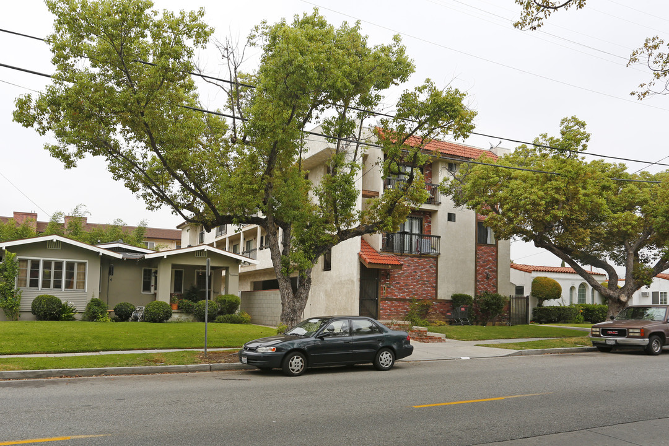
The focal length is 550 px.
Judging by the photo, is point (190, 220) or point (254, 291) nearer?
point (190, 220)

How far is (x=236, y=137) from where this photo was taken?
17.0m

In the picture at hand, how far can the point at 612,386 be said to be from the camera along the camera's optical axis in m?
10.7

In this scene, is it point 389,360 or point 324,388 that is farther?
point 389,360

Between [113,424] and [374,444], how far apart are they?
3.39 m

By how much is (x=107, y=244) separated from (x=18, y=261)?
17.9 feet

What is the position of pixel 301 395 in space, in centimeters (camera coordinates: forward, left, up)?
(942, 56, -296)

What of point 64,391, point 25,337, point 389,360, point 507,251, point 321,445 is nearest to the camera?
point 321,445

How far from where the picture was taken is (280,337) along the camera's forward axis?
498 inches

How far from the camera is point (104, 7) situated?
12797mm

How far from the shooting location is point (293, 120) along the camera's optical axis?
1491cm

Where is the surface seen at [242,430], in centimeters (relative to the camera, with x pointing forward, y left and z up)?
(680, 114, -258)

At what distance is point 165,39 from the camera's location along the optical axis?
13.6 meters

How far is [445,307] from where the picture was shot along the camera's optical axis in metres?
26.9

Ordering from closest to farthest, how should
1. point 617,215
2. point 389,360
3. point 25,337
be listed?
1. point 389,360
2. point 25,337
3. point 617,215

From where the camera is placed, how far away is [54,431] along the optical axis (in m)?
6.69

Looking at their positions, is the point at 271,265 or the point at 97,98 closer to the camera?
the point at 97,98

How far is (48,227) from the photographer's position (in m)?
51.5

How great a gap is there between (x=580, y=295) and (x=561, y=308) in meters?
5.01

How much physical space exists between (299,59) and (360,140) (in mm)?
6225

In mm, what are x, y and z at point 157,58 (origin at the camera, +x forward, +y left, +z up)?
(13734, 4430, 4119)

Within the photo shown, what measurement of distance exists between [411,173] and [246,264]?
1785 cm

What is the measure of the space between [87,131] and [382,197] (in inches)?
324
